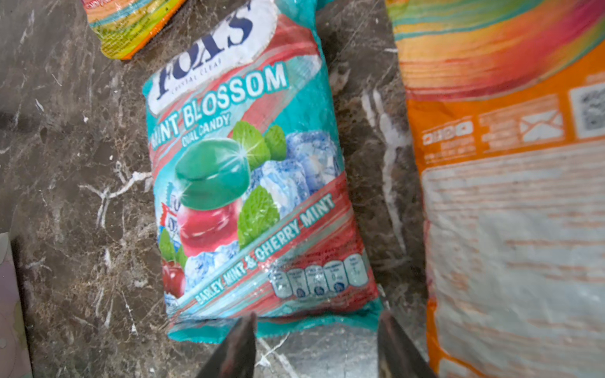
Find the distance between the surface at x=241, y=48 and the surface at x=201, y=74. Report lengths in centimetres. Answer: 2.6 cm
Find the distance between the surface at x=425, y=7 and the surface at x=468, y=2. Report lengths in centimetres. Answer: 1.4 cm
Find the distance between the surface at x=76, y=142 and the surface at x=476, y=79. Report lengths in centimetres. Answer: 31.9 cm
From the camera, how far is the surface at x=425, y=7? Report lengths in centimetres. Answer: 8.5 cm
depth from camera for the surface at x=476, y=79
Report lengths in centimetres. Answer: 7.4 cm
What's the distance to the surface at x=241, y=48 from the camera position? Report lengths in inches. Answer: 4.5 in
